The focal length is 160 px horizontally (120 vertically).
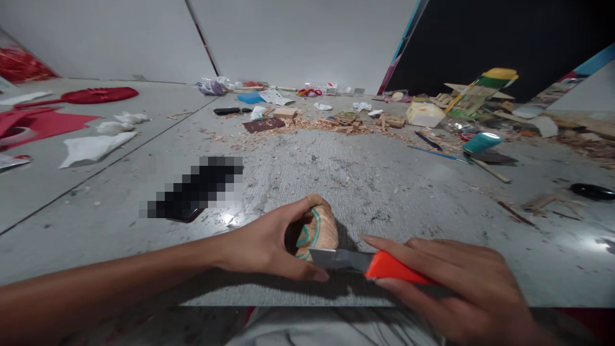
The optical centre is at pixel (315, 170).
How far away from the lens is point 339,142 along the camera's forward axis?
448 millimetres

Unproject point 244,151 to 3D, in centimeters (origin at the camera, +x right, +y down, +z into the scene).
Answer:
(-17.7, -6.3, 38.7)

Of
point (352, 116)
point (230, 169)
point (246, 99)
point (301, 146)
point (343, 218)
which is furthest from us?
point (246, 99)

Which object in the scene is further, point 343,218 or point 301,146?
point 301,146

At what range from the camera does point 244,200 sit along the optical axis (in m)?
0.279

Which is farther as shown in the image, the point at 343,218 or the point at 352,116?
the point at 352,116

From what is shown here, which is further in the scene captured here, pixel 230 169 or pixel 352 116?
pixel 352 116

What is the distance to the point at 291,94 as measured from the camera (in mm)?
755

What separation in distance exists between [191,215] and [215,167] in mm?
138

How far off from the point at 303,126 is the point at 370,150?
0.771 ft

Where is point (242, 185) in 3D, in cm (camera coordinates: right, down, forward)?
(-14.1, 3.9, 30.4)

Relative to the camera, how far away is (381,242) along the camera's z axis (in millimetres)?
147

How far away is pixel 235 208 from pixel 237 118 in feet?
1.405

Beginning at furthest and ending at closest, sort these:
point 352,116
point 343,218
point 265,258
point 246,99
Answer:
point 246,99, point 352,116, point 343,218, point 265,258

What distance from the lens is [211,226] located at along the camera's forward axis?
0.239 metres

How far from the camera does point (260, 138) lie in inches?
17.27

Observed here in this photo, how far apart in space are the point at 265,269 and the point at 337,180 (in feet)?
0.761

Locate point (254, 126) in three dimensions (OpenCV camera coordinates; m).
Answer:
(-0.189, -0.186, 0.484)

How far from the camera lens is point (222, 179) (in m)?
0.311

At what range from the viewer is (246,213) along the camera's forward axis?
0.260 metres

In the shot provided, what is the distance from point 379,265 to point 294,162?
0.286m

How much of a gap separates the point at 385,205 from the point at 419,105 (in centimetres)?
55.7

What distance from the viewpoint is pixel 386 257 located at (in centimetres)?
13.8
